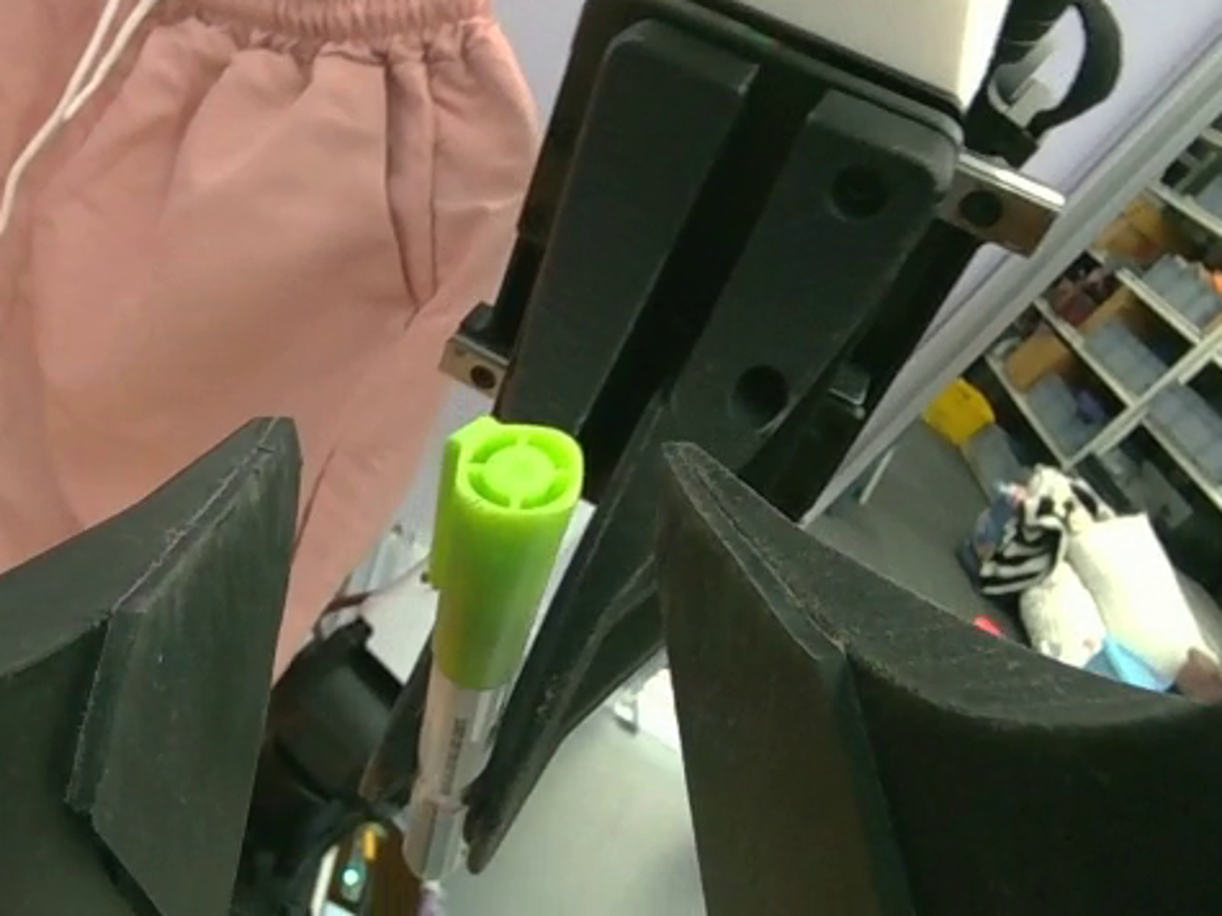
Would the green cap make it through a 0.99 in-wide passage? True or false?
True.
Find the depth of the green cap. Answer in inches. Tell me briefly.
From where the picture was taken, the green cap is about 4.1 in away.
